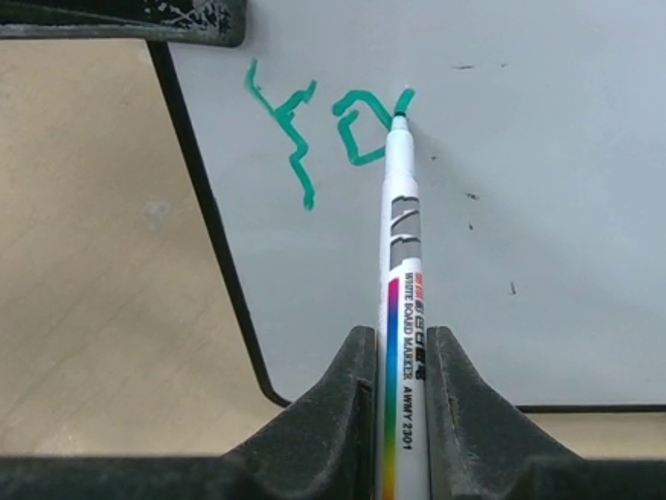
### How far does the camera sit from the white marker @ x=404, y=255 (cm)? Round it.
~16 centimeters

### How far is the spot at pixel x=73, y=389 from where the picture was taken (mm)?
~352 millimeters

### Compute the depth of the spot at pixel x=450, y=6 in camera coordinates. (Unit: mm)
~174 millimeters

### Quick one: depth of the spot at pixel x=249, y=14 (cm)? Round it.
~18 centimeters

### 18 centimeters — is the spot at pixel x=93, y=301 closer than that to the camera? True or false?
False

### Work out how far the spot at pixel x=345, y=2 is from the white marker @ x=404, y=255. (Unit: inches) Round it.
~3 inches

